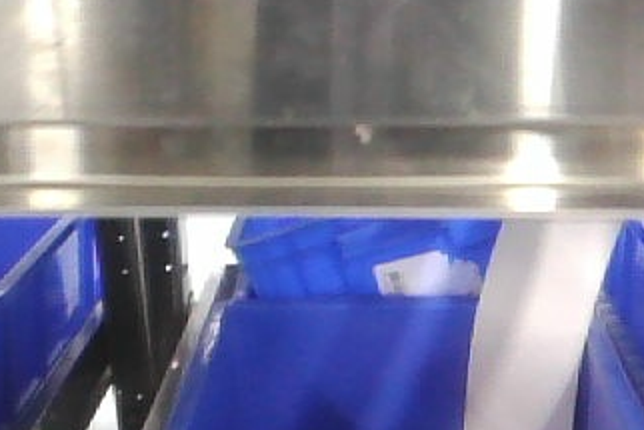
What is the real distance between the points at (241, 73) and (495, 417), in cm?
68.7
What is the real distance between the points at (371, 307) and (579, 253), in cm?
20.1
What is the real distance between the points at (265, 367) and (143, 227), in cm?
35.2
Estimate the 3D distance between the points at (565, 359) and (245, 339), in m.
0.30
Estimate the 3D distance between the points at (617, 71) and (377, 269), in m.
0.67
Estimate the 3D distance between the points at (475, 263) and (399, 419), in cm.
16.7
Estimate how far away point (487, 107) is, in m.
0.31
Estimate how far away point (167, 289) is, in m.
1.30
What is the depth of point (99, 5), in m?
0.31
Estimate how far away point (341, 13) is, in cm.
30.6
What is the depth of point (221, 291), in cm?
138.2
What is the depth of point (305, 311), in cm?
93.6
